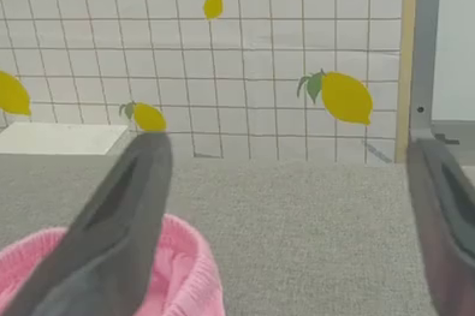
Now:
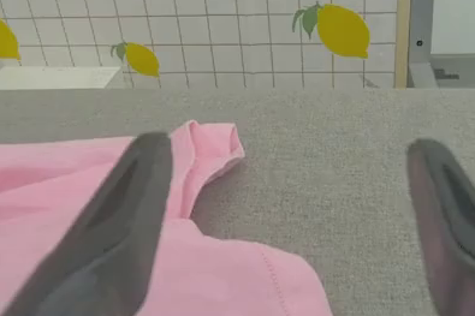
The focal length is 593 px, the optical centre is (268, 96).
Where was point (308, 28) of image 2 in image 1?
[312, 93]
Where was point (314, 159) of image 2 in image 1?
[320, 238]
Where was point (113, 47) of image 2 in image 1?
[122, 106]
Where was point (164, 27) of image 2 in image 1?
[172, 88]
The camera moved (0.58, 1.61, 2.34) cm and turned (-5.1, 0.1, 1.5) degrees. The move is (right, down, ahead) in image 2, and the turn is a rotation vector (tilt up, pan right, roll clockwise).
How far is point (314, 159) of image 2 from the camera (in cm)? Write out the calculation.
Same point in image 1: (320, 238)
Lens distortion: small
With the camera's turn undone = (320, 238) rotated by (5.1, -0.1, -1.5) degrees = (321, 182)
Shift in y = 182 - 159 = 23 px
Pixels from centre = 182 - 96 = 86 px
Depth = (focal length * move down - pixels from centre * move ahead) / shift = (593 * 1.61 - 86 * 2.34) / 23 = (954.73 - 201.24) / 23 = 753.49 / 23 = 32.8 cm
